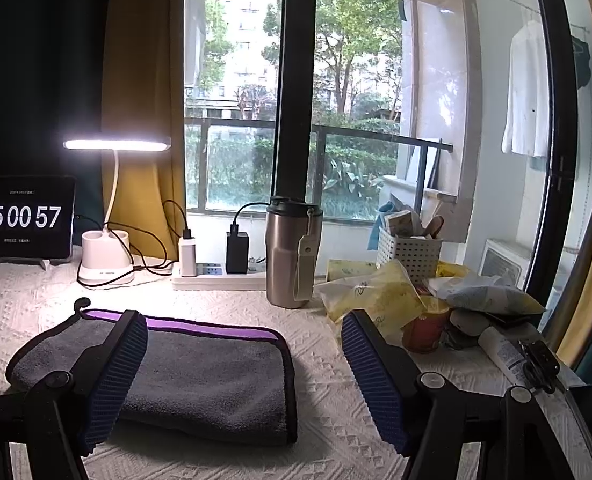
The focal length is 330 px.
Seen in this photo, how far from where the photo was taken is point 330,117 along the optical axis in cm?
219.4

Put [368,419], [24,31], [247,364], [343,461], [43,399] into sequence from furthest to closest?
[24,31] > [247,364] > [368,419] > [343,461] > [43,399]

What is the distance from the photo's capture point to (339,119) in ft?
7.261

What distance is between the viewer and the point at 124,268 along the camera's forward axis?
558 mm

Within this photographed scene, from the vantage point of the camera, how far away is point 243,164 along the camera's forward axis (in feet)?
6.763

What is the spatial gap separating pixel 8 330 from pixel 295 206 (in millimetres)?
453

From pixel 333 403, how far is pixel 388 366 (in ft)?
0.865

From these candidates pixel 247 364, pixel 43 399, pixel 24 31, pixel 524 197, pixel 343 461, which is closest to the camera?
pixel 43 399

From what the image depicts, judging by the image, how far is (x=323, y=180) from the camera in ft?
7.409

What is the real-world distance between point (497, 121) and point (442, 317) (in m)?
2.127

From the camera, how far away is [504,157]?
2.037 meters

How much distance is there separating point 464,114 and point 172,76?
2144 mm

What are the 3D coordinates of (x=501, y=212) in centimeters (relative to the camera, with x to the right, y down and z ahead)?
(158.0, -18.3, 216.9)

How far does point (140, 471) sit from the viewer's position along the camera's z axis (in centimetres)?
19.5

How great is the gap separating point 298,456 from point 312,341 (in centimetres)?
19.5

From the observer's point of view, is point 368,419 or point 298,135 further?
point 298,135

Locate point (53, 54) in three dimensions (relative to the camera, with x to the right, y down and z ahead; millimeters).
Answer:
(-479, -380, 459)

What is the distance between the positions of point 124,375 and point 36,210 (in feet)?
2.092

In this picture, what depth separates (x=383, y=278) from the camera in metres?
0.400

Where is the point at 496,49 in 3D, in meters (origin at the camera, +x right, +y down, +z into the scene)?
(1.466, -1.272, 1.720)

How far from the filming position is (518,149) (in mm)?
1498

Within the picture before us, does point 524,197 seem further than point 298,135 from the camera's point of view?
Yes
